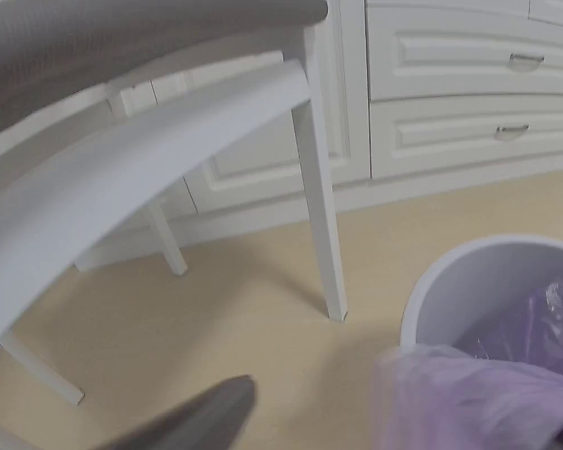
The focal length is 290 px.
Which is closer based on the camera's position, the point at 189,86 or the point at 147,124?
the point at 147,124

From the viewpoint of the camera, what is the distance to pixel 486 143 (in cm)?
60.5

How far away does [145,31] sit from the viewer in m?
0.100

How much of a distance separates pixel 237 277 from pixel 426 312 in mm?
453

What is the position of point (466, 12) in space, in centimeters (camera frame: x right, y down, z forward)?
(34.1, -43.8, 42.9)

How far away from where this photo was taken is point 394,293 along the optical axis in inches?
18.74

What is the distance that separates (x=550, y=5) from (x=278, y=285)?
0.894 meters

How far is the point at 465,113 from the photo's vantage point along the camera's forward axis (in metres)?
0.559

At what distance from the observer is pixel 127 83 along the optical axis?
0.385 m

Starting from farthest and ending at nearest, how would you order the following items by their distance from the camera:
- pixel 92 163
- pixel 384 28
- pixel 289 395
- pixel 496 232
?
1. pixel 496 232
2. pixel 384 28
3. pixel 289 395
4. pixel 92 163

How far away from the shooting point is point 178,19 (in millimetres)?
109

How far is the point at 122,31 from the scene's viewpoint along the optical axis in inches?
3.58

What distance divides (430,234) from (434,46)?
398 mm

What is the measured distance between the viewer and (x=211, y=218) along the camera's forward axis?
0.687 meters

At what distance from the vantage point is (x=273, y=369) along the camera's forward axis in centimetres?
41.7

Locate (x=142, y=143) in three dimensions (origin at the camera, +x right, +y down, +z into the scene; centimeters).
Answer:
(-6.5, -3.7, 13.1)

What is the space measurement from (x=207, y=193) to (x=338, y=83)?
351 millimetres

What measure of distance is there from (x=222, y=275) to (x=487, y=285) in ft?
1.655

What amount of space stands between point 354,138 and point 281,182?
7.17 inches

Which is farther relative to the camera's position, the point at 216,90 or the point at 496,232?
the point at 496,232

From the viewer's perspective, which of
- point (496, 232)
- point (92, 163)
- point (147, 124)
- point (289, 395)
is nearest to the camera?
point (92, 163)

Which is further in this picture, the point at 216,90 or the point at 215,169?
the point at 215,169

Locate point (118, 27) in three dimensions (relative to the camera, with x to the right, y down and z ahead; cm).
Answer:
(-6.1, -6.8, 8.9)
